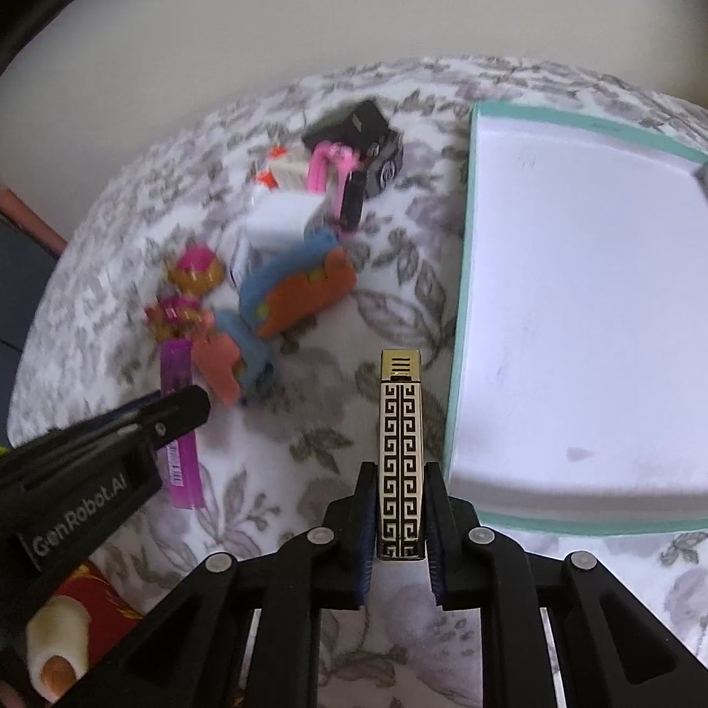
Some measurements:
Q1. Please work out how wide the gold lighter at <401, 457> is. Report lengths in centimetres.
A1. about 1.4 centimetres

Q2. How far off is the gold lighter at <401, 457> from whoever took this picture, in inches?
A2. about 4.3 inches

